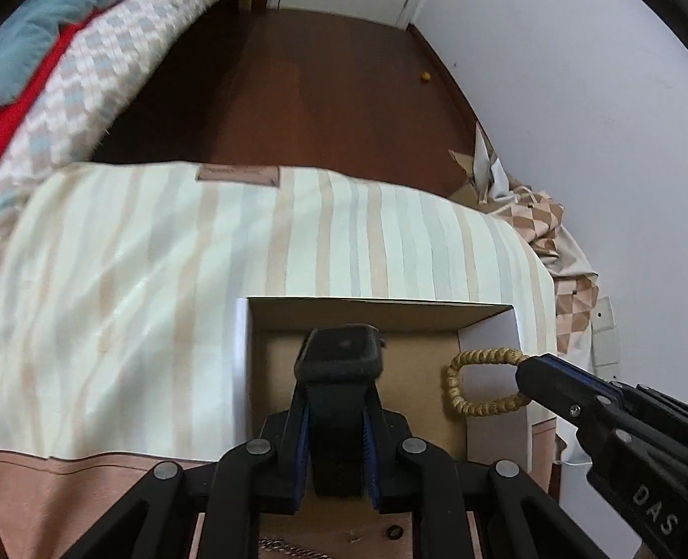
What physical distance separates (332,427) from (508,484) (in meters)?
0.062

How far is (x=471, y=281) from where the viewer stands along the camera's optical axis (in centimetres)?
27.4

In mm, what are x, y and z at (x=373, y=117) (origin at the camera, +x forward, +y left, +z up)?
(1037, -116, 613)

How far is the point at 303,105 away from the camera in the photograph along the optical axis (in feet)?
3.176

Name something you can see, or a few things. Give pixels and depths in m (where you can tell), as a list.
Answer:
- black smartwatch (341,350): 0.102 m
- bracelet (473,383)
- open cardboard box (487,329): 0.211 m

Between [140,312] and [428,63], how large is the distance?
1908 mm

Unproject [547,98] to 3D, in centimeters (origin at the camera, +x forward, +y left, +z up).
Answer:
(72.9, -69.0, 63.1)

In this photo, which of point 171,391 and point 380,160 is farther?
point 380,160

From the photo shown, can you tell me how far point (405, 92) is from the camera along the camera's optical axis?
118.1 centimetres

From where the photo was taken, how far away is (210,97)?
88.4 cm

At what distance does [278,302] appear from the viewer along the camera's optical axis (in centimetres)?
16.0

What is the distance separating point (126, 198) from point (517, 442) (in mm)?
367

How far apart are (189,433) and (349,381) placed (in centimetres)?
14.7

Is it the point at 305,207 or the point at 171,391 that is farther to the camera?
the point at 305,207

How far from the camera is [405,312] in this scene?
19.0cm

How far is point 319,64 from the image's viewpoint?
111.8 cm

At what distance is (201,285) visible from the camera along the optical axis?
19.7 centimetres

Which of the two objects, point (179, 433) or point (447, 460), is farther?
point (179, 433)
